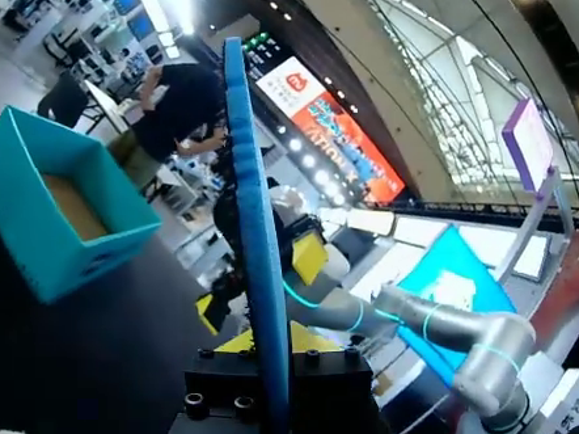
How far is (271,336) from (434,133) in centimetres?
609.7

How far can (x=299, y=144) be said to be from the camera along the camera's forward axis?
21.851 ft

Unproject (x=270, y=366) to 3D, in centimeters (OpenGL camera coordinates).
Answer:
(-0.5, -4.0, -6.6)

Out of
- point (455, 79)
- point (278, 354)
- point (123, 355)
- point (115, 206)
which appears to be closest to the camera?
point (278, 354)

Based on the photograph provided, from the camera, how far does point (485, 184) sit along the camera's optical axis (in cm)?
444.9

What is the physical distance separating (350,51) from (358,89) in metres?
1.00

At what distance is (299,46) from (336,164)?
3133mm

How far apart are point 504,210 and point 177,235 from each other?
514.5 cm

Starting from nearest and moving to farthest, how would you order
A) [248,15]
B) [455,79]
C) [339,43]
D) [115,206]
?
[115,206]
[455,79]
[339,43]
[248,15]

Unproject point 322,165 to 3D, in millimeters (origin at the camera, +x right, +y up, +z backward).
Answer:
(815, 1243, -6653)

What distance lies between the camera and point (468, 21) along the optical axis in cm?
272.0

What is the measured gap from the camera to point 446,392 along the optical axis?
1.40 metres

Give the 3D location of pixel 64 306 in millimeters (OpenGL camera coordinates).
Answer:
(-358, -143, -318)

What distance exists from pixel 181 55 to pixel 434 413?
835.0 centimetres

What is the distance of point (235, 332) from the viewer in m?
0.86

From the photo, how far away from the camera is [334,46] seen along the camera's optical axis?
5.14 metres

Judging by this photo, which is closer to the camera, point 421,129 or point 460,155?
point 460,155

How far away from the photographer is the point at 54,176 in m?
0.50

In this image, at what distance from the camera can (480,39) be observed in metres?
2.80

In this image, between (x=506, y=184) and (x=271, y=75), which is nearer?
(x=506, y=184)

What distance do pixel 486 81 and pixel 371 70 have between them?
95.05 inches

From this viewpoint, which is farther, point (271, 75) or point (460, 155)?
point (271, 75)

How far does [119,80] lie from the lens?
4449 mm
